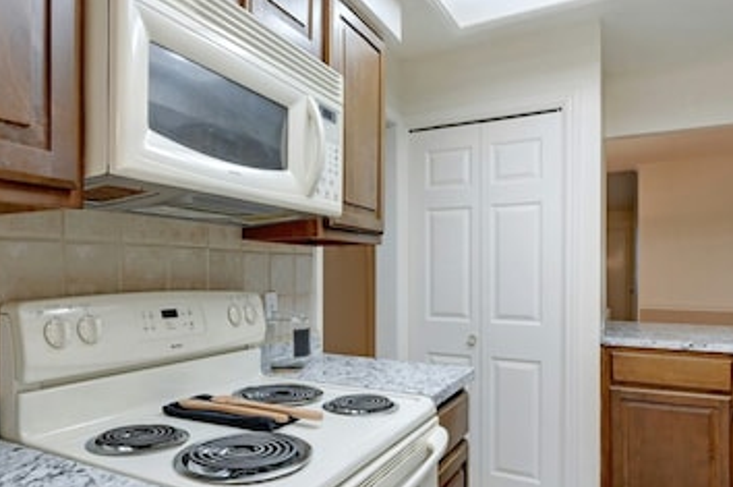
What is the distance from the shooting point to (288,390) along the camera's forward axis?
54.2 inches

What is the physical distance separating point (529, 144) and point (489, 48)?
1.75 ft

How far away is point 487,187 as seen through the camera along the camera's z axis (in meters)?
2.77

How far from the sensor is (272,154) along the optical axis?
1200mm

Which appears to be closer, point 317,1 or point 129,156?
point 129,156

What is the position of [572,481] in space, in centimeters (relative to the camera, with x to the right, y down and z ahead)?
(95, 112, 252)

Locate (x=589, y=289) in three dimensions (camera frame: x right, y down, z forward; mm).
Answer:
(1008, 218, 2524)

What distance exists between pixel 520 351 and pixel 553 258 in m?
0.48

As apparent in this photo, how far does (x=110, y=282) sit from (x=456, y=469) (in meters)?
1.10

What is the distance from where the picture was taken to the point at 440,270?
113 inches

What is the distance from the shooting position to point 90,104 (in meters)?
0.84

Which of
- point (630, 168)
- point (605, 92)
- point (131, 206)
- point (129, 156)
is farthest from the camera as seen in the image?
point (630, 168)

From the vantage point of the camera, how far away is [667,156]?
420 centimetres

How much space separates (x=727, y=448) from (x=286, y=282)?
6.82 ft

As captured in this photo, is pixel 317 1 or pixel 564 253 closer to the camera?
pixel 317 1

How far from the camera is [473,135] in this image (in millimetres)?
2824

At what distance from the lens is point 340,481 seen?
0.87 metres

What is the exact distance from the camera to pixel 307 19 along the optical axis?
146cm

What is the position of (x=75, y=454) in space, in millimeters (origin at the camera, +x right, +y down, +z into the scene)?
(-503, 365, 860)

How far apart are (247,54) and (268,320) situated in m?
0.92

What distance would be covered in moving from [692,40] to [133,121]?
2.80 m

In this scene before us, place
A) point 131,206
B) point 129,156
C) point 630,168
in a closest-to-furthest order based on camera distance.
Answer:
1. point 129,156
2. point 131,206
3. point 630,168

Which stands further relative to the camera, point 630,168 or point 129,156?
point 630,168
